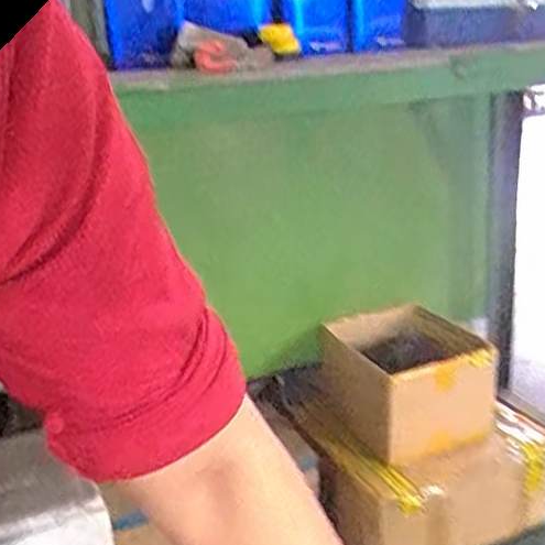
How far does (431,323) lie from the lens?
1668mm

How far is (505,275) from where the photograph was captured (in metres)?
1.686

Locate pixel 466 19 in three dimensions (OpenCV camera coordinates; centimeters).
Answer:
(33.6, -43.9, 132.7)

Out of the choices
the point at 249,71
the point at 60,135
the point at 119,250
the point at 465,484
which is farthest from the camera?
the point at 465,484

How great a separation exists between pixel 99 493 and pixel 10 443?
0.222 m

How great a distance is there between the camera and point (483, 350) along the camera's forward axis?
4.964ft

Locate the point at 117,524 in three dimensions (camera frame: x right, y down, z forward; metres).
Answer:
(-0.266, 0.432, 1.309)

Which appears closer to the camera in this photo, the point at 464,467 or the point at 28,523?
the point at 28,523

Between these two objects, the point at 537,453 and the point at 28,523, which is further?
the point at 537,453

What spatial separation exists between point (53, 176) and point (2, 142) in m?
0.019

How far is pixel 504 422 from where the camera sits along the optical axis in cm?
165.7

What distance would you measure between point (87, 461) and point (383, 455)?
51.29 inches

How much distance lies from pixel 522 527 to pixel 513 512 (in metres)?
0.034

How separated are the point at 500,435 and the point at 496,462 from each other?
3.45 inches

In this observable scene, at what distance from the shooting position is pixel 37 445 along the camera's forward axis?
4.427 feet

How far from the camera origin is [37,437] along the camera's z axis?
4.442 feet

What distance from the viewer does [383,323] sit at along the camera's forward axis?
1.720 m

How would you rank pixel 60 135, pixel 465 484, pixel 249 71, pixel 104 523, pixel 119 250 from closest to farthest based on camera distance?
pixel 60 135 < pixel 119 250 < pixel 249 71 < pixel 104 523 < pixel 465 484

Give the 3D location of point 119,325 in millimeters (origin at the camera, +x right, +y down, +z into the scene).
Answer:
(-55, 19, 280)

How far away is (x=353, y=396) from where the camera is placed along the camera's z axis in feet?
5.303

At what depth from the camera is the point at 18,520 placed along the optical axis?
4.070 ft

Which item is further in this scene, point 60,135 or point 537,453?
point 537,453

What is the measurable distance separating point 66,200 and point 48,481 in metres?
1.169
